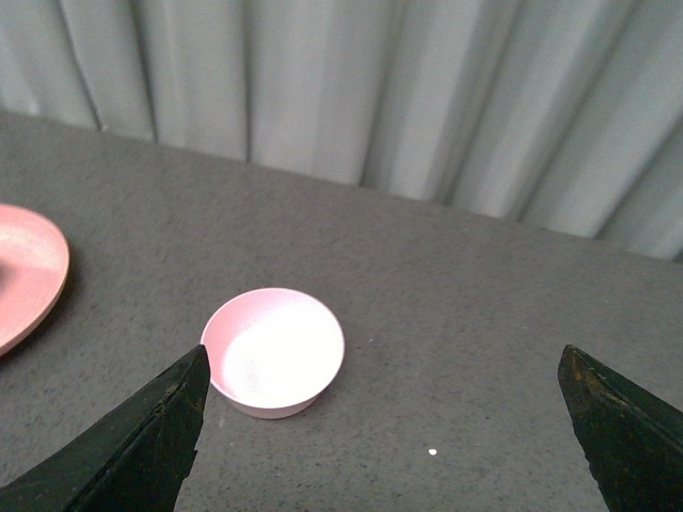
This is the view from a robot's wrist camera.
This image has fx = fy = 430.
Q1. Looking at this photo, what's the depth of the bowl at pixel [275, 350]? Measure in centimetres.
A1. 40.7 centimetres

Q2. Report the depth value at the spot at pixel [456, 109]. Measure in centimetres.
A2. 55.7 centimetres

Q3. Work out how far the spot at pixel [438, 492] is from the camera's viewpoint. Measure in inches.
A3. 13.2 inches

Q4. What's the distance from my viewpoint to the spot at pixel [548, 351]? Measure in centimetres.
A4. 45.6 centimetres

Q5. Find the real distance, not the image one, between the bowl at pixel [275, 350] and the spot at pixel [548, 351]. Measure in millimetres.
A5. 290 millimetres

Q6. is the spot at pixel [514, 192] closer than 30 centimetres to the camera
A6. no

